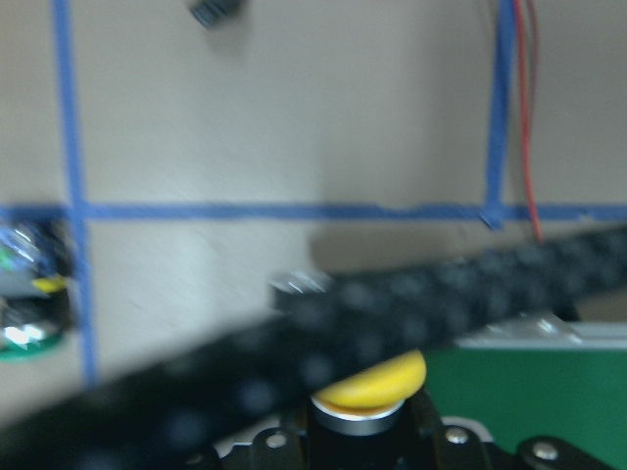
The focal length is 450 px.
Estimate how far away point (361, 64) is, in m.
0.246
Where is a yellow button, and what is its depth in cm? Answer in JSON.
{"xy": [393, 381], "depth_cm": 12.9}
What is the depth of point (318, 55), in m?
0.246
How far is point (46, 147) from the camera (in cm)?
26.1
